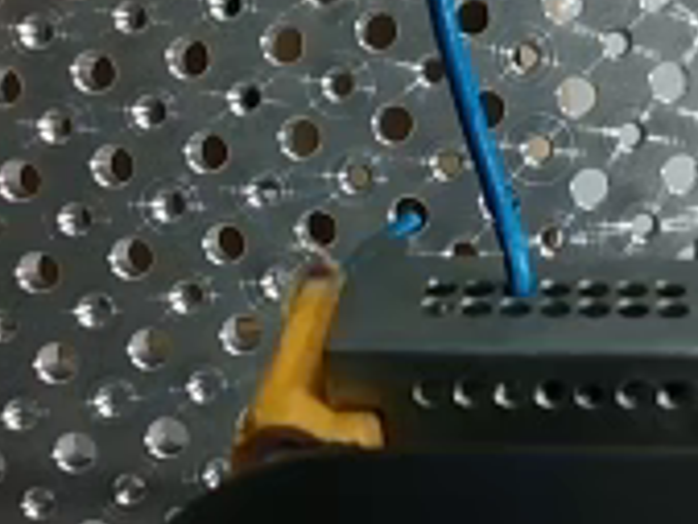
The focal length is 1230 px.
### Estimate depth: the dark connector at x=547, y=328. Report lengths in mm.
116 millimetres

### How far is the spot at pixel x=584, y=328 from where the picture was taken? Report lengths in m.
0.116 metres

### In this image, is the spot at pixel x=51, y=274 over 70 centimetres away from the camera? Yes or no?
No

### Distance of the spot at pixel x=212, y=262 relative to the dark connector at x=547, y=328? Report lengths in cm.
16.6 centimetres

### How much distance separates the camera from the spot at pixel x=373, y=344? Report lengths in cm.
11.7 centimetres

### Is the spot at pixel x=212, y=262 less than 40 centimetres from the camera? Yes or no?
Yes

